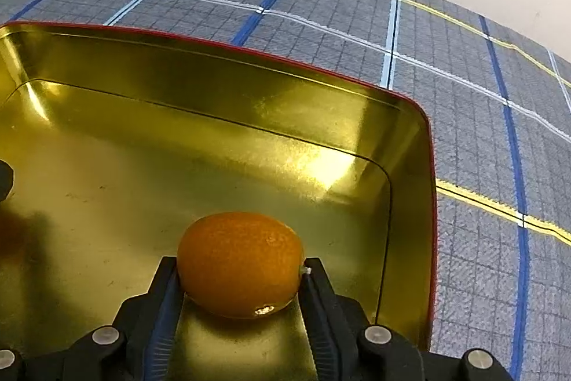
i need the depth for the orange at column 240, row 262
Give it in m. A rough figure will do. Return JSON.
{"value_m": 0.10}
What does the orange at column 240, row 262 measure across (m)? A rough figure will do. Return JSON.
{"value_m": 0.04}
